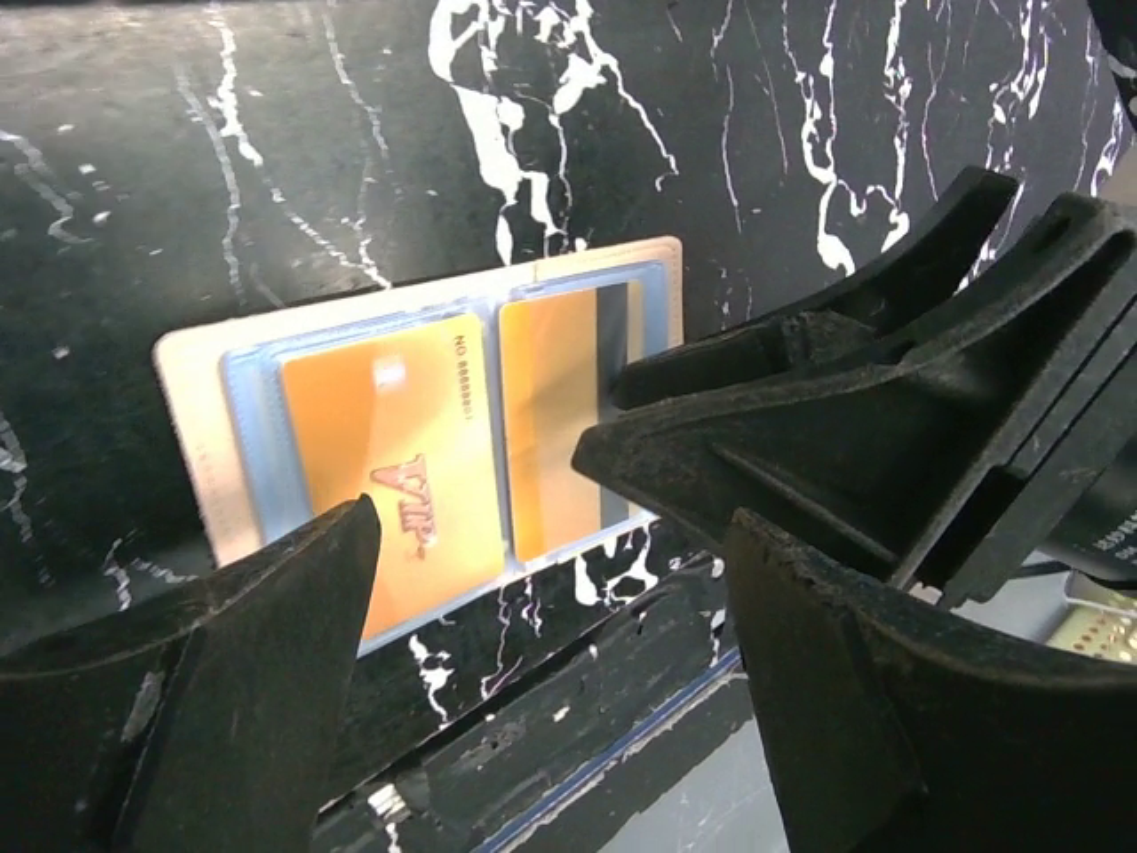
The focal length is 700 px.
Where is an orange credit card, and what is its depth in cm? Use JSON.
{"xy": [388, 413], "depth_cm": 18.1}
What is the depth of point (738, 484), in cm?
16.9
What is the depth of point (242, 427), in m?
0.164
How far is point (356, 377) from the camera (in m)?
0.172
